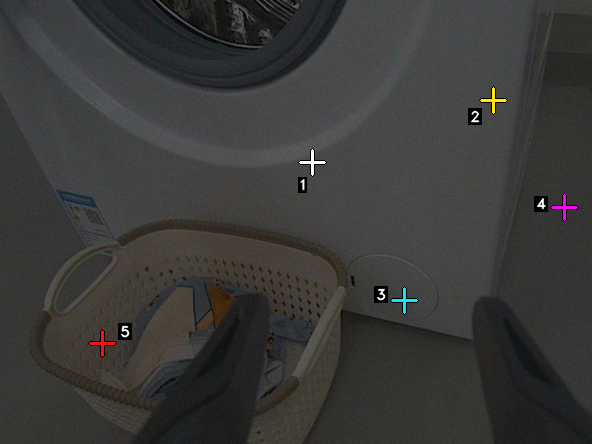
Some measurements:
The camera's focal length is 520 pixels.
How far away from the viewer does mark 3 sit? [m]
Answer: 0.551
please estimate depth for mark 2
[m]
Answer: 0.369
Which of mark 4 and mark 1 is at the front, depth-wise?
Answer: mark 1
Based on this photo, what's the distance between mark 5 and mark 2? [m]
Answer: 0.458
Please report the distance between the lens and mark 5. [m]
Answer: 0.577
